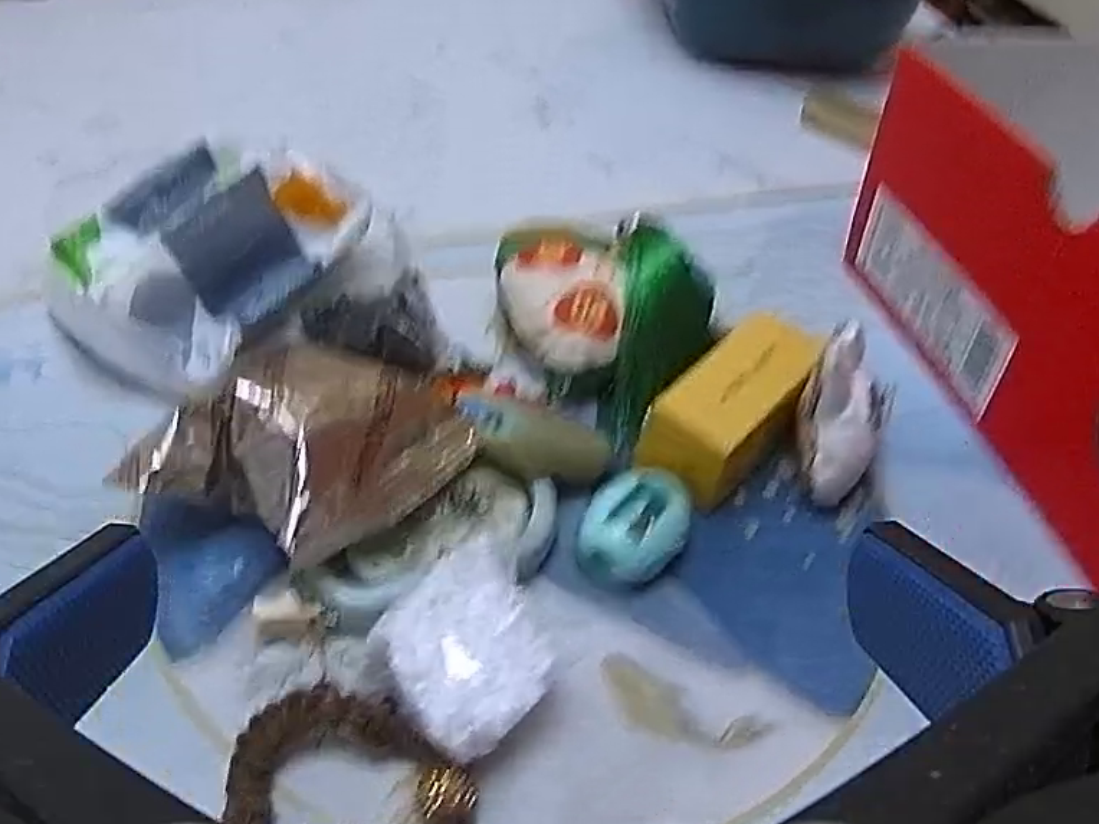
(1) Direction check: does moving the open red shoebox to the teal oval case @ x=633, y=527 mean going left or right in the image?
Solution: Left.
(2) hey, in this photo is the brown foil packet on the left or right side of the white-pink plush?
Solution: Left.
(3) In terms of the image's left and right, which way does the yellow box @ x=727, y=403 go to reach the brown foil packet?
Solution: Left.
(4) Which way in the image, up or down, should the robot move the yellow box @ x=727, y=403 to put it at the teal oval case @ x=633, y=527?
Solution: Down.
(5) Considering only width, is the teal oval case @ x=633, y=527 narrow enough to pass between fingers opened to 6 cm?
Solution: Yes.
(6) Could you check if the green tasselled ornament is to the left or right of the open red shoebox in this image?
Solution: Left.
